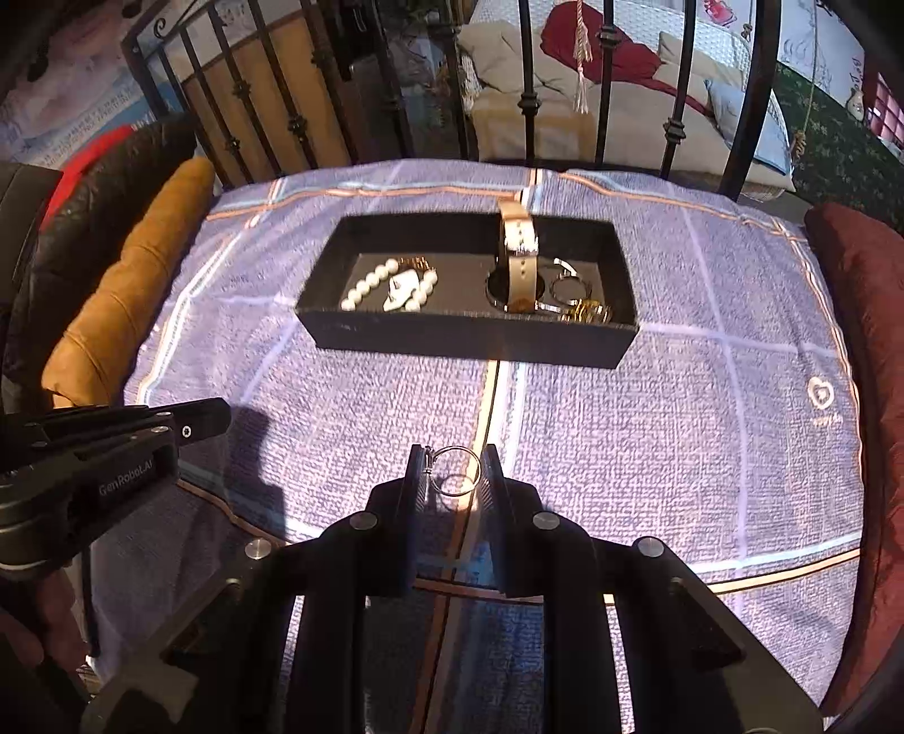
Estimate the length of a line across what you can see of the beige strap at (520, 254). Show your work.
Real size ≈ 2.0 cm
Edges: (503, 256), (538, 253)
Size in pixels = √((538 − 503)² + (256 − 253)²) = 35 px
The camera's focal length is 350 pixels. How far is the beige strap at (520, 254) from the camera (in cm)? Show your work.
Distance = focal length × real size ÷ size in pixels = 350 × 2.0 ÷ 35 = 20.0 cm
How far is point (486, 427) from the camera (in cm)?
18.9
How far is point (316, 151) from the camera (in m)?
0.59
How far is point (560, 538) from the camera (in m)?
0.07
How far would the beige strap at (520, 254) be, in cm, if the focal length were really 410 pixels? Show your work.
Distance = focal length × real size ÷ size in pixels = 410 × 2.0 ÷ 35 = 23.4 cm
